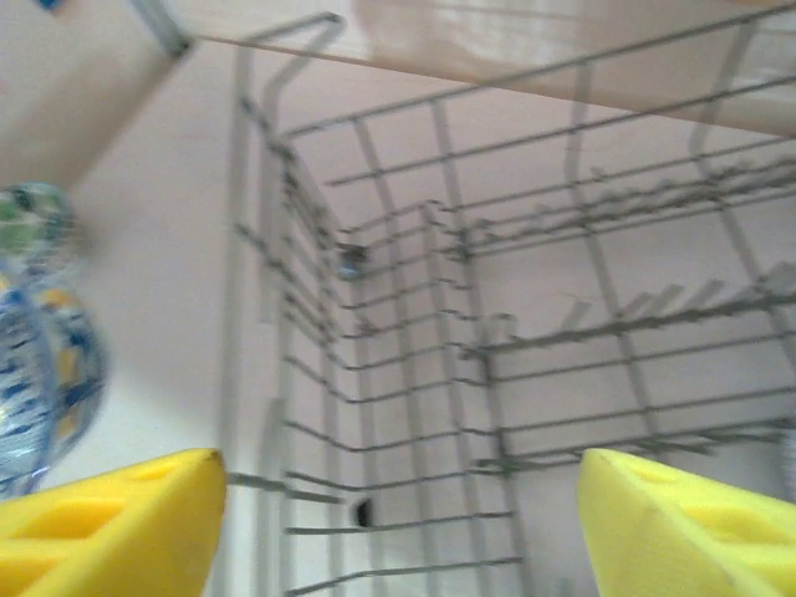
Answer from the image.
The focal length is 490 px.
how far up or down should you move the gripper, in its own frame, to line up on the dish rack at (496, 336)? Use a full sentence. The up/down move of the end effector in its own frame that lines it up with the dish rack at (496, 336) is 14.6 cm down.
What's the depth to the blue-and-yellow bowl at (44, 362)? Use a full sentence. From where the picture was taken, the blue-and-yellow bowl at (44, 362) is about 19.4 cm away.
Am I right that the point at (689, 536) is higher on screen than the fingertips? No.
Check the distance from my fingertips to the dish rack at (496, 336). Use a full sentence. From the end effector fingertips to the dish rack at (496, 336) it is 33.7 cm.
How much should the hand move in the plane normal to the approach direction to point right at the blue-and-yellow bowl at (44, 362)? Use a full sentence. The alignment correction needed for the blue-and-yellow bowl at (44, 362) in the end effector's frame is 14.3 cm to the left and 3.8 cm down.
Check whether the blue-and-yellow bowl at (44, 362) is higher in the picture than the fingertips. Yes.
